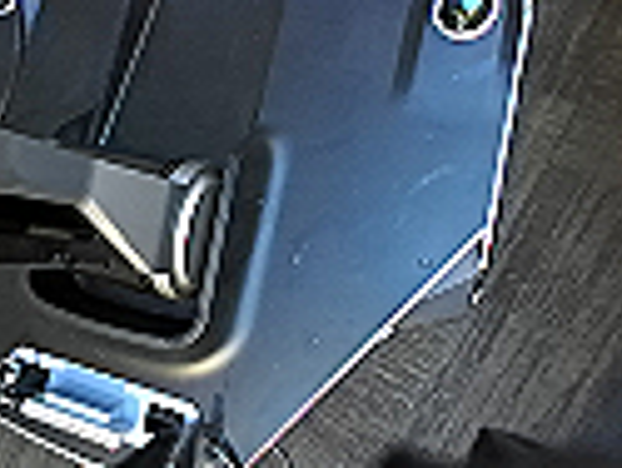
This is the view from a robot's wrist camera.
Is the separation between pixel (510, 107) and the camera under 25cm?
no
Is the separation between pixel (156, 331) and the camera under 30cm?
no
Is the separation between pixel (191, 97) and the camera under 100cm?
yes
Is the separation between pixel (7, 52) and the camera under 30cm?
no
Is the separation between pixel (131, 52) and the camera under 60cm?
yes
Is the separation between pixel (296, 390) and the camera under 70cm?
yes
